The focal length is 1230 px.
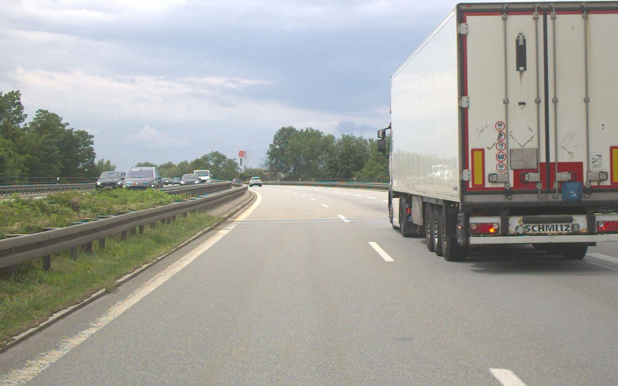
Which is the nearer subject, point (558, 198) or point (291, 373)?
point (291, 373)

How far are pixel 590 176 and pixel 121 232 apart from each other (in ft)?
25.5

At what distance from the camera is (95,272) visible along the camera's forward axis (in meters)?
17.7

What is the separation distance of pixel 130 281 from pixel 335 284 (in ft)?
9.83

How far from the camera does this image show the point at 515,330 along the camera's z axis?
12.5 metres

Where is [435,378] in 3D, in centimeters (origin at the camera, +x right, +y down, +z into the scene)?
(98, 144, 962)

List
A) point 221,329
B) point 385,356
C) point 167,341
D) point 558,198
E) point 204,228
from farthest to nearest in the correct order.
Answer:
point 204,228 → point 558,198 → point 221,329 → point 167,341 → point 385,356

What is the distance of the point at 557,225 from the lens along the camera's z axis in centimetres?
2057

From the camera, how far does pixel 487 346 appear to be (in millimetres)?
11421

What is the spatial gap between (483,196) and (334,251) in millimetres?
8905

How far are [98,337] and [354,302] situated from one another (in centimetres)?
423

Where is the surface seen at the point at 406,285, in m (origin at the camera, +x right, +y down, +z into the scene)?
(1.38, 1.30, 17.51)

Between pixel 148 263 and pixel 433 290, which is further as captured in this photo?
pixel 148 263

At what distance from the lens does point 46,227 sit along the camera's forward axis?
55.2ft

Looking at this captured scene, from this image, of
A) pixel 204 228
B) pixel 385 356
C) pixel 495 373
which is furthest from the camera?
pixel 204 228

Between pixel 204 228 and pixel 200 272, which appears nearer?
pixel 200 272

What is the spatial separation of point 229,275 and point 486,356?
366 inches

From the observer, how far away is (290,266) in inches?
841

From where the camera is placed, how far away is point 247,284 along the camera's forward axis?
17933 mm

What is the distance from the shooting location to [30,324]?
1221 centimetres

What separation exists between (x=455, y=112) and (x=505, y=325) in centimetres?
767

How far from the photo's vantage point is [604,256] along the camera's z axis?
63.1ft

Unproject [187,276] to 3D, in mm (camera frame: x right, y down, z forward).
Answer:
(-1937, 1329, 19703)
